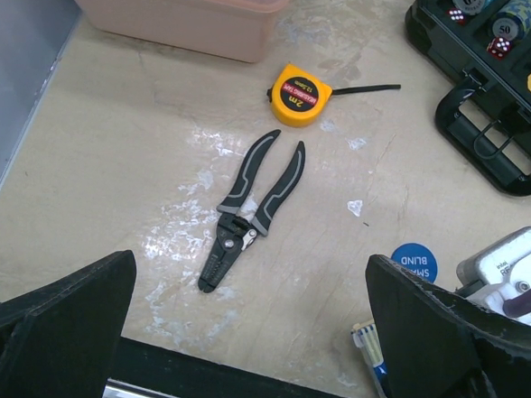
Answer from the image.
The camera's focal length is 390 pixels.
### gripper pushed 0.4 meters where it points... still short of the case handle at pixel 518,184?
no

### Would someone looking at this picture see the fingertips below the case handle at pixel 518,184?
yes

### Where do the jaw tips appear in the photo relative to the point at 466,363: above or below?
above

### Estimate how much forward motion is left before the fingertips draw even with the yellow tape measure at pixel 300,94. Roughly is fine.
0.27 meters

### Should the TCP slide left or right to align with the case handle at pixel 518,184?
right

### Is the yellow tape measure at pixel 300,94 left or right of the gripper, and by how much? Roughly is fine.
right by 0.04 meters

